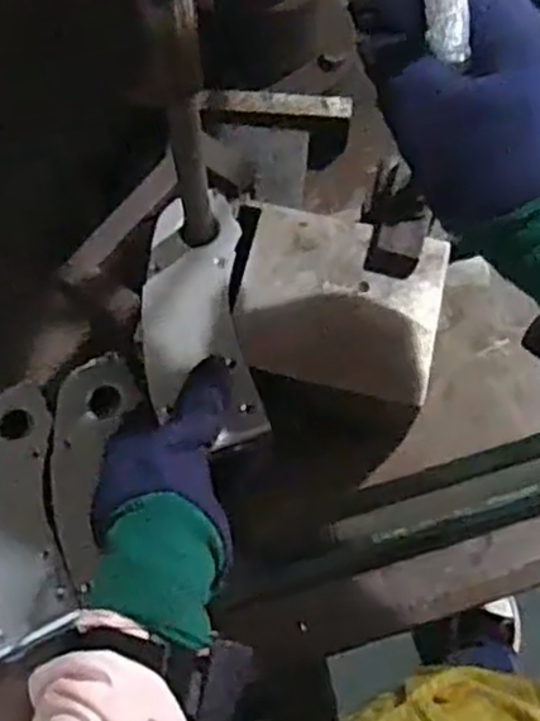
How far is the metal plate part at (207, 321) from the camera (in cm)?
51.5
